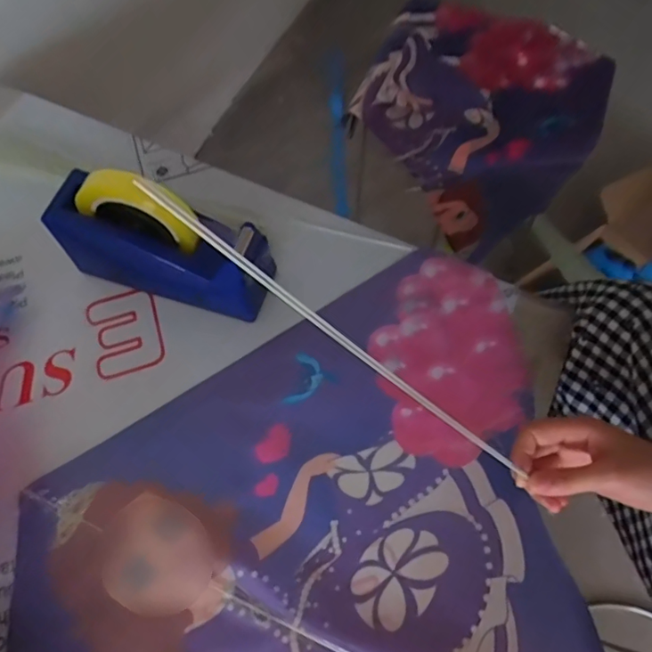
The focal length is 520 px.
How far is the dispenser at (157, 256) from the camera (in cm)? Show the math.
Edge pixels: (48, 205), (274, 275)
Actual size ≈ 23.0 cm
Apparent size = sqrt((274 - 48)^2 + (275 - 205)^2) = 237 px
Depth = focal length * actual size / apparent size = 520 * 23.0 / 237 = 50.5 cm
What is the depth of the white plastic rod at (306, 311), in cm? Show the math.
Edge pixels: (135, 176), (515, 474)
Actual size ≈ 28.6 cm
Apparent size = sqrt((515 - 135)^2 + (474 - 176)^2) = 483 px
Depth = focal length * actual size / apparent size = 520 * 28.6 / 483 = 30.8 cm
